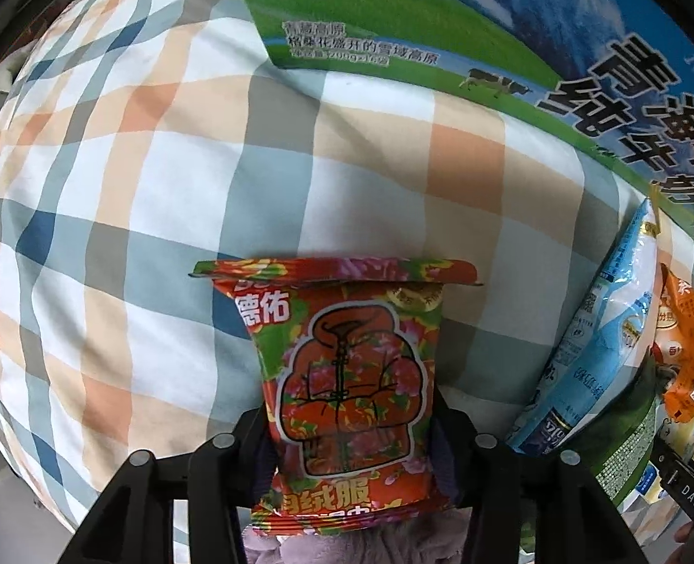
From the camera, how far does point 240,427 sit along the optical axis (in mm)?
75

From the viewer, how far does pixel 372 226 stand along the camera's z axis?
0.363 feet

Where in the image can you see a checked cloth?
(166, 179)

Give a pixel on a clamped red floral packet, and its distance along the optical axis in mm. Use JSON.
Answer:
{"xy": [345, 378], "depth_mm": 80}

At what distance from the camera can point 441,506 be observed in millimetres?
81

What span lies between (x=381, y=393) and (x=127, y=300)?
0.118 meters

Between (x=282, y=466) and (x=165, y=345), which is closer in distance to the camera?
(x=282, y=466)

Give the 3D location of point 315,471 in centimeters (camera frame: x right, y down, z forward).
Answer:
(-1.0, 5.7, 7.6)

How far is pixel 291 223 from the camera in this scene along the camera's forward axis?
0.110 metres

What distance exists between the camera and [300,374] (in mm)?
79

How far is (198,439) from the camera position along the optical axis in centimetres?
11.3

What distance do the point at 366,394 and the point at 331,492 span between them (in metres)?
0.035

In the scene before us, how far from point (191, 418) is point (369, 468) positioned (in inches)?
3.44

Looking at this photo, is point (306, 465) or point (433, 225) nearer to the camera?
point (306, 465)

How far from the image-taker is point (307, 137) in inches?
4.26

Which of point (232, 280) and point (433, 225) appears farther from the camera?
point (433, 225)

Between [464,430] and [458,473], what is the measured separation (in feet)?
0.058

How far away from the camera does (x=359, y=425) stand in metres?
0.079

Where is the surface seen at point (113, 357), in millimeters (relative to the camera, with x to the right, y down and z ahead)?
(-118, 36, 112)
